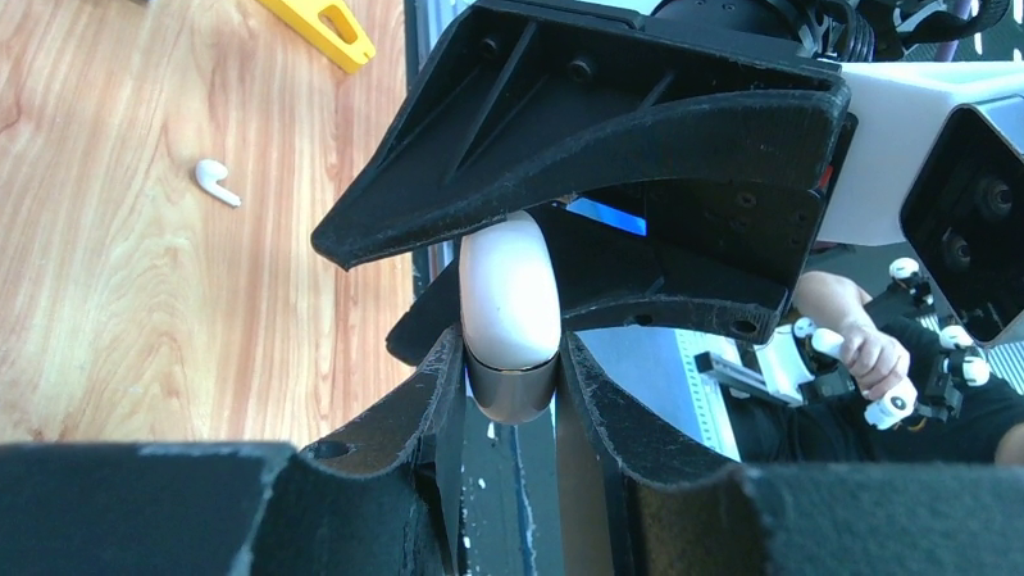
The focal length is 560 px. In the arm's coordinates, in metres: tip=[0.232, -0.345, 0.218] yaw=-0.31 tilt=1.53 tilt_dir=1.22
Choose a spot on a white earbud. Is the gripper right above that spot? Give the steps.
White earbud: at (212, 172)
Going straight down, the gripper lands at: (201, 483)
Gap right in the picture ≈ -0.053 m
Gap up in the picture ≈ 0.166 m
Picture right, in the arm's axes = (cos(yaw), sin(yaw)) = (cos(-0.31), sin(-0.31)) = (0.952, -0.305)
Picture up, in the arm's axes = (-sin(yaw), cos(yaw)) = (0.305, 0.952)
Move = gap right · picture right + gap up · picture up = -0.053 · (0.952, -0.305) + 0.166 · (0.305, 0.952) = (0.000, 0.174) m
Target = tip + move = (0.232, -0.345) + (0.000, 0.174) = (0.232, -0.171) m
Length of the move = √(0.000² + 0.174²) = 0.174 m
Lined up (within 0.02 m)? 0.174 ≥ 0.02, so no
